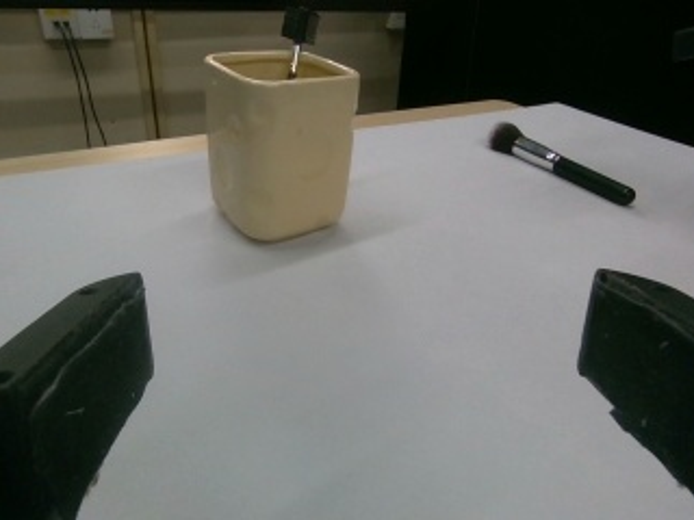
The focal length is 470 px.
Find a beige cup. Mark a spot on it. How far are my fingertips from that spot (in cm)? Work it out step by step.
Where the fingertips would meet: pixel (359, 291), depth ≈ 11.4 cm
Beige cup: pixel (278, 118), depth ≈ 26.9 cm
Ahead = object depth − fingertip depth = 26.9 − 11.4 = 15.5 cm
Right of the fingertips ≈ -3.3 cm
Down from the fingertips ≈ -8.9 cm
Total distance = √(ahead² + right² + down²) = √(15.5² + (-3.3)² + (-8.9)²) = 18.2 cm
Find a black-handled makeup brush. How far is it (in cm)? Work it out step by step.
Position in the image: (512, 144)
Edges: (492, 132), (630, 201)
Span in pixels = √((630 − 492)² + (201 − 132)²) = 154 px
True span ≈ 15.3 cm
Distance from the camera = focal length × true span / span in pixels = 470 × 15.3 / 154 = 46.7 cm
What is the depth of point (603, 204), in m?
0.416
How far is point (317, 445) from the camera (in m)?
0.197
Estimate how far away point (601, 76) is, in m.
1.110
